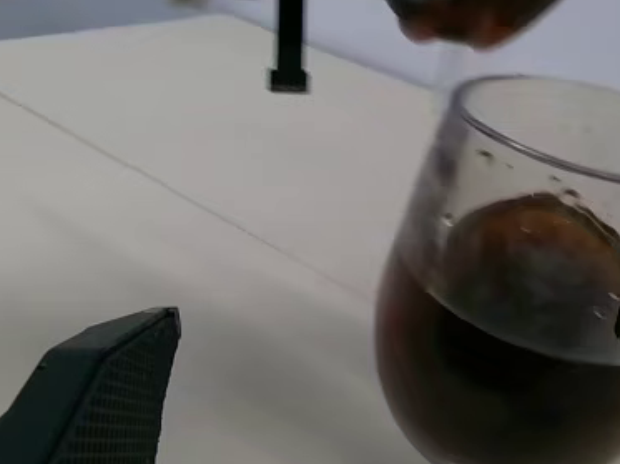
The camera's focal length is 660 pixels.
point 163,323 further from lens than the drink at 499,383 No.
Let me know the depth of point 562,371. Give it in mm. 128 mm.
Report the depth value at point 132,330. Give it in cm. 8.6 cm.
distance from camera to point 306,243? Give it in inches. 17.1 in.
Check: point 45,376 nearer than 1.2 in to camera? No.
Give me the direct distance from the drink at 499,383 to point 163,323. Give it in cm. 7.4 cm.
